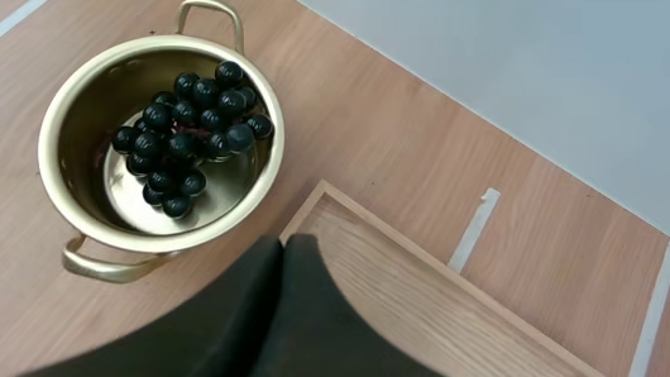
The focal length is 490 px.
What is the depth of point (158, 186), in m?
0.359
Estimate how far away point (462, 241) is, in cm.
41.6
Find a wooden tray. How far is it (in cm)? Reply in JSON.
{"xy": [508, 372], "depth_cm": 36.8}
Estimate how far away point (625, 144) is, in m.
0.392
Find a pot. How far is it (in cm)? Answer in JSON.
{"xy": [90, 186], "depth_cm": 36.8}
